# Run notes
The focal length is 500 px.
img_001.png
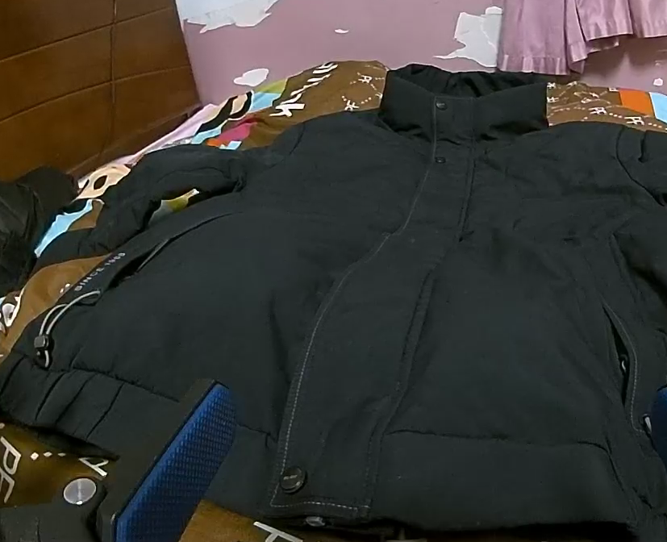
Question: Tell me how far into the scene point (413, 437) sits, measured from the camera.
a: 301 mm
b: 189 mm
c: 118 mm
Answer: b: 189 mm

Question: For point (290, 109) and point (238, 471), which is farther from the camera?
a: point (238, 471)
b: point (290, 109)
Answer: b: point (290, 109)

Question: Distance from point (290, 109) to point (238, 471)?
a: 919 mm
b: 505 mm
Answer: a: 919 mm

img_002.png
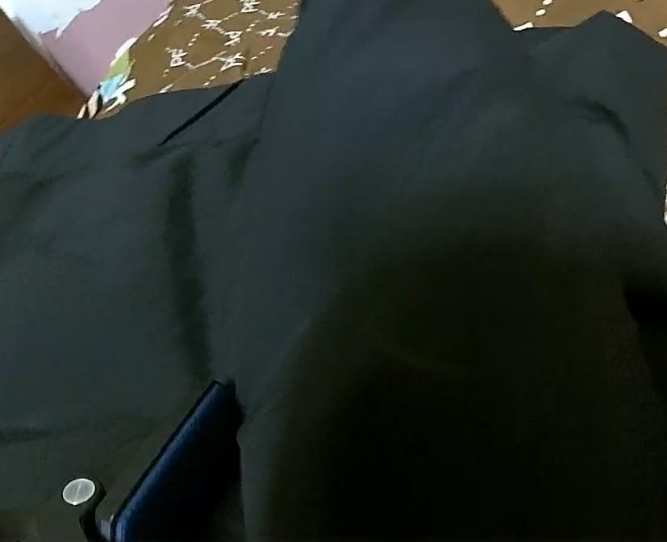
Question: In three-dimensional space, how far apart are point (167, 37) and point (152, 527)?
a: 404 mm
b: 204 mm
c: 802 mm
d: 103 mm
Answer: c: 802 mm

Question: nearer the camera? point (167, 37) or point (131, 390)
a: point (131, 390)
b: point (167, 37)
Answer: a: point (131, 390)

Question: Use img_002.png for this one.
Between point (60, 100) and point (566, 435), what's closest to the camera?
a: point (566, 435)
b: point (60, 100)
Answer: a: point (566, 435)

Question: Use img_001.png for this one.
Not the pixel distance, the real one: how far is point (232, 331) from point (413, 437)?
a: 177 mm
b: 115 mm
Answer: b: 115 mm

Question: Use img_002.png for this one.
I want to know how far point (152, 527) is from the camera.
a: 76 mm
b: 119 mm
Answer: a: 76 mm

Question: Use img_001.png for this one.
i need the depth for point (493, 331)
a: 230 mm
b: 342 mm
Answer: a: 230 mm

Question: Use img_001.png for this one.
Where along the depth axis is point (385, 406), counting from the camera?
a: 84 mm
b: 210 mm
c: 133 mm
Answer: b: 210 mm

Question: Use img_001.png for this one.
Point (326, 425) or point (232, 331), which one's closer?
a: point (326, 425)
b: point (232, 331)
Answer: a: point (326, 425)

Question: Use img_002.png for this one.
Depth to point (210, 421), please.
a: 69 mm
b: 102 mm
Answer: b: 102 mm

